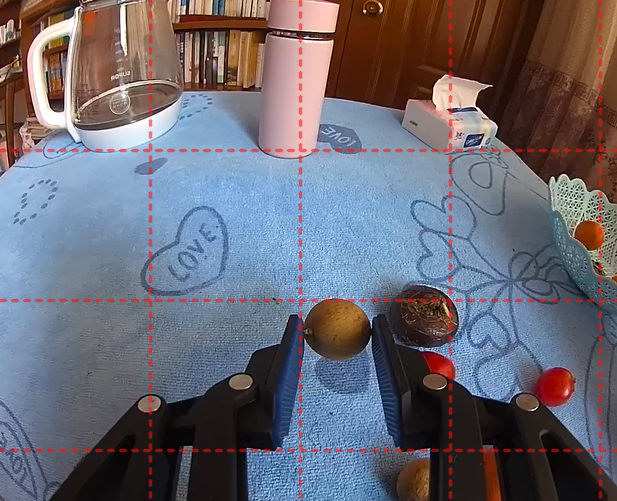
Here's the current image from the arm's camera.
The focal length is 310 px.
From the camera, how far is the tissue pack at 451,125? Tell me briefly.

343 mm.

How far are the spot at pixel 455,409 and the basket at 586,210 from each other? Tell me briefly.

Looks like 402 mm.

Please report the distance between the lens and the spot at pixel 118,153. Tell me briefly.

Looks like 277 mm.

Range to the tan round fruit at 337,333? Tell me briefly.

Roughly 118 mm.

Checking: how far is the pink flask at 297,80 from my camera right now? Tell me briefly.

Approximately 253 mm.

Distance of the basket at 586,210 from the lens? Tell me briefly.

I'd estimate 279 mm.

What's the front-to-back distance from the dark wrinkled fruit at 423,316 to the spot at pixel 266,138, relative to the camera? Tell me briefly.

Close to 139 mm.

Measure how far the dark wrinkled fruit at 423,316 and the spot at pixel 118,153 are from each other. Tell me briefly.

It's about 327 mm.

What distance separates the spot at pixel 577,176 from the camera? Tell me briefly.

669 mm, roughly.

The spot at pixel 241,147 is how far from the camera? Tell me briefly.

Estimated at 314 mm.

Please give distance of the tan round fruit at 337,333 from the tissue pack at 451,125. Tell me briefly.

The distance is about 344 mm.

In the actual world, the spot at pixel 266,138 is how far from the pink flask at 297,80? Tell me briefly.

Close to 72 mm.

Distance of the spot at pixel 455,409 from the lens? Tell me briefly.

64 mm, roughly.

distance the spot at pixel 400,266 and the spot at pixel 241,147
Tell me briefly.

approx 210 mm

